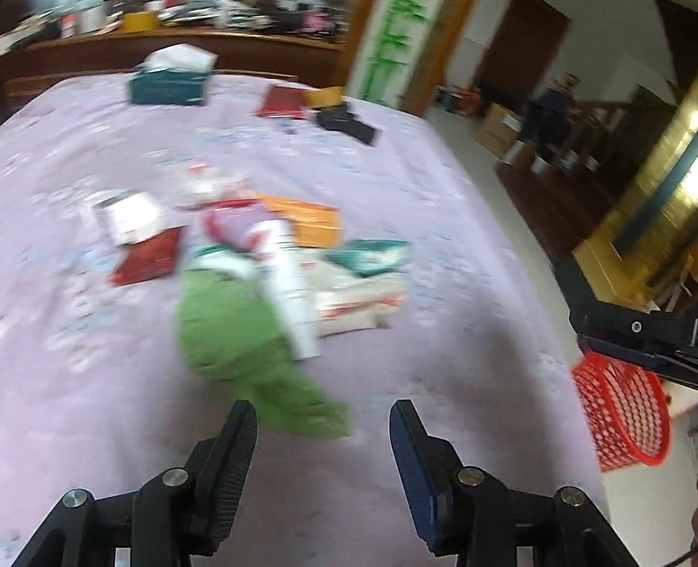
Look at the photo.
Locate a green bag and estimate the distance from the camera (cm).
(246, 344), 20.8 cm

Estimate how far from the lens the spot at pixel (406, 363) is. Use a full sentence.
The spot at pixel (406, 363) lies at roughly 29.1 cm from the camera.

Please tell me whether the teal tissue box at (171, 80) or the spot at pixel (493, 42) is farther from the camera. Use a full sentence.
In this photo, of the teal tissue box at (171, 80) and the spot at pixel (493, 42), the more distant one is the spot at pixel (493, 42).

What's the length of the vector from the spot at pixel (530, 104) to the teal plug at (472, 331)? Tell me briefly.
This photo doesn't show any teal plug.

